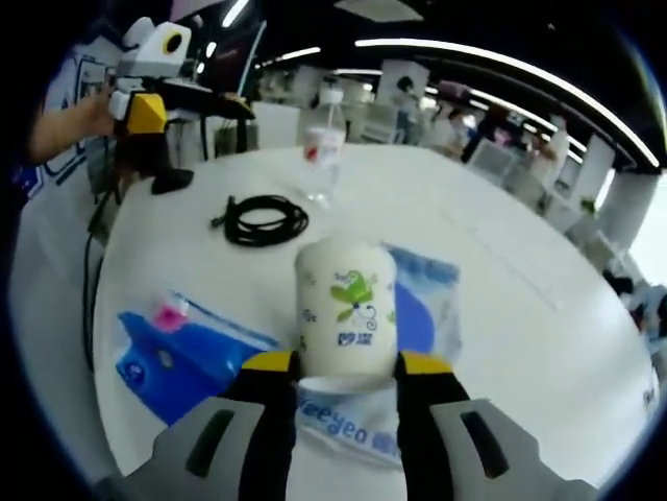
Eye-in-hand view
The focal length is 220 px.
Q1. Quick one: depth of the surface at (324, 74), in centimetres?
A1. 389.4 centimeters

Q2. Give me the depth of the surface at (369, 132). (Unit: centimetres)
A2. 269.3 centimeters

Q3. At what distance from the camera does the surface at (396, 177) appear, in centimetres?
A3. 50.0 centimeters

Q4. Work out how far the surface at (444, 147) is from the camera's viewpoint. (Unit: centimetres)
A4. 234.3 centimeters

